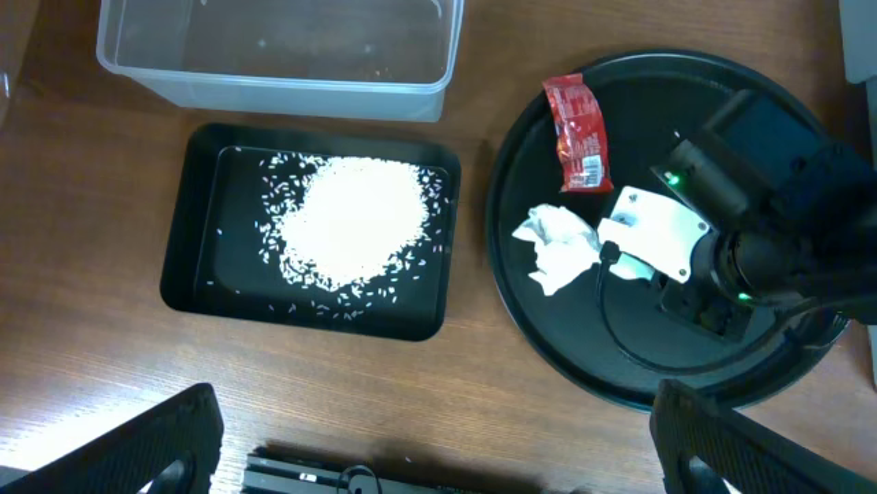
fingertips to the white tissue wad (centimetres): 35.4
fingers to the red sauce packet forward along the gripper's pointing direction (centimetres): 36.0
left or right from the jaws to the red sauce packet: right
